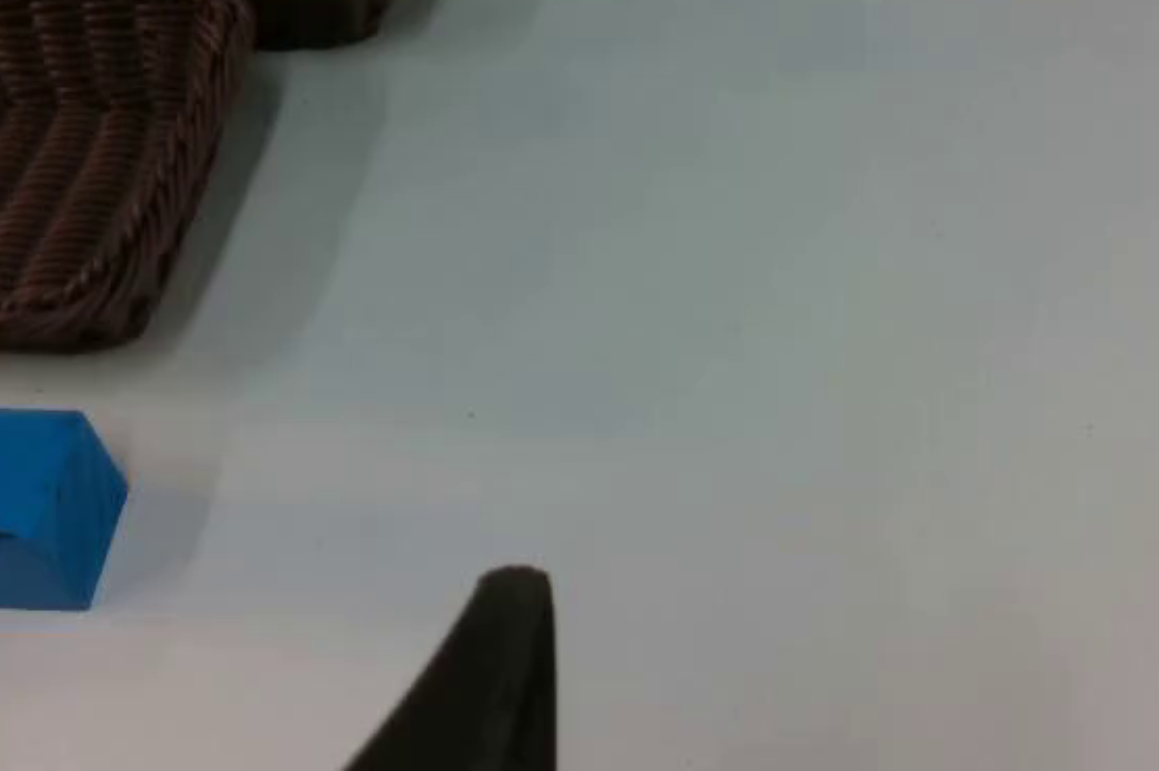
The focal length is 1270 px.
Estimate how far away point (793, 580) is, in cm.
42.7
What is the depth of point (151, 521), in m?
0.45
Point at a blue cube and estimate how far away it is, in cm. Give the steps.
Position in the image: (21, 511)
Opposite edges: (35, 411), (35, 609)
Apparent size = 609 - 411 = 198 px
Actual size ≈ 6.6 cm
Depth = focal length * actual size / apparent size = 1270 * 6.6 / 198 = 42.3 cm
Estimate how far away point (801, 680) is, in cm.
40.5
